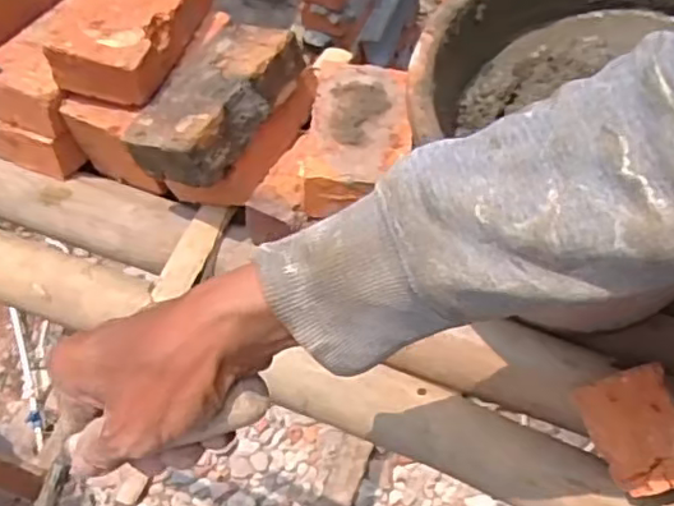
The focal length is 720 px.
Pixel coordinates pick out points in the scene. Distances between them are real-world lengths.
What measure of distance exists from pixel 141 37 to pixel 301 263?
0.337m

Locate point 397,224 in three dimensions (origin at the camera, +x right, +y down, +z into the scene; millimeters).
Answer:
(25, -12, 298)

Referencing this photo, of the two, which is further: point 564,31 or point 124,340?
point 564,31

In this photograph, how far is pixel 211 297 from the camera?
33.5 centimetres

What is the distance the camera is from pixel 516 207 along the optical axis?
0.280 meters

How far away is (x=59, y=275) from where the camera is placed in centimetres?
62.4

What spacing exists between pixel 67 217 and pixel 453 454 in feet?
1.273

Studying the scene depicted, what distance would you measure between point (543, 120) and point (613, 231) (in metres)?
0.058

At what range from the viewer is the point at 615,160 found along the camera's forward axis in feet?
0.877

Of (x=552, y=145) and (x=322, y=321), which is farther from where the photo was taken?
(x=322, y=321)

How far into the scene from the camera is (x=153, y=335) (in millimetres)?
338

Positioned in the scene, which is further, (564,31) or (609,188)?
(564,31)

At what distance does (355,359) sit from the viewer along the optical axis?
33.8cm

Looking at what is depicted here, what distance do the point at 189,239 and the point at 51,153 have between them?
0.144 metres

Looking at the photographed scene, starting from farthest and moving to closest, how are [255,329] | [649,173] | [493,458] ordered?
[493,458] > [255,329] > [649,173]

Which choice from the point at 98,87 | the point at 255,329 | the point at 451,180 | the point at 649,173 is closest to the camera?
the point at 649,173

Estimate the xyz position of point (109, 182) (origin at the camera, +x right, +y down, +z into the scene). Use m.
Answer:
(-0.202, -0.063, 0.662)

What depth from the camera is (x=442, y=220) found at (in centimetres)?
29.3

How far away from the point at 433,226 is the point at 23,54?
1.590ft

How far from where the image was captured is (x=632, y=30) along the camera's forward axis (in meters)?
0.527

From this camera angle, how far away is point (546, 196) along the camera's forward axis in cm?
27.8

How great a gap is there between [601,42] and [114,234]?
427 mm

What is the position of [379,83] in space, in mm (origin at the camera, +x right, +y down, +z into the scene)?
(38, -147, 631)
